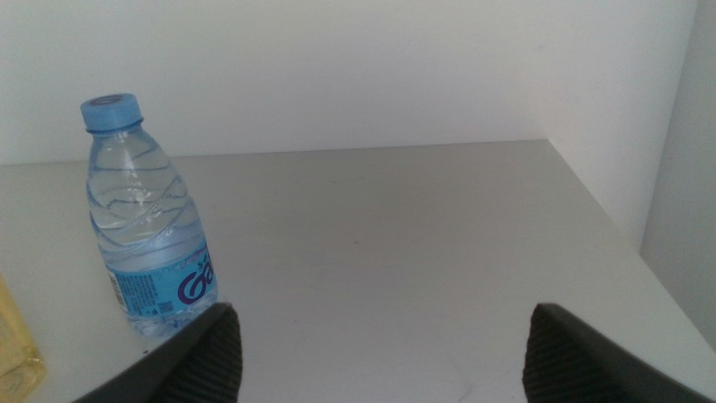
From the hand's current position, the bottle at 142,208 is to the left.
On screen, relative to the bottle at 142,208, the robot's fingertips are lower.
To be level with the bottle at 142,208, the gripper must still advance 183 millimeters.
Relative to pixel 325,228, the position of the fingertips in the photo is lower.
